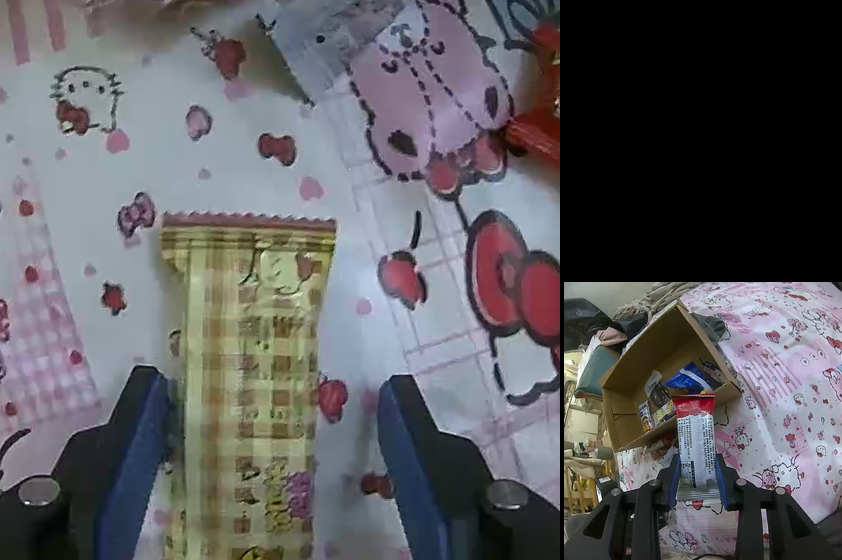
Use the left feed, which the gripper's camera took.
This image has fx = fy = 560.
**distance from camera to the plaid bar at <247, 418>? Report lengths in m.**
approximately 0.115 metres

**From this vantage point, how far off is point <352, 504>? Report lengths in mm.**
approximately 128 millimetres

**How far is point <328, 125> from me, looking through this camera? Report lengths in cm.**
approximately 12.8 centimetres

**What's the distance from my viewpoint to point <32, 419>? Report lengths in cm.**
approximately 12.1 centimetres

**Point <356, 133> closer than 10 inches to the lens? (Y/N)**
Y

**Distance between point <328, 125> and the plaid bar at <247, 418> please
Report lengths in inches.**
approximately 2.7 inches

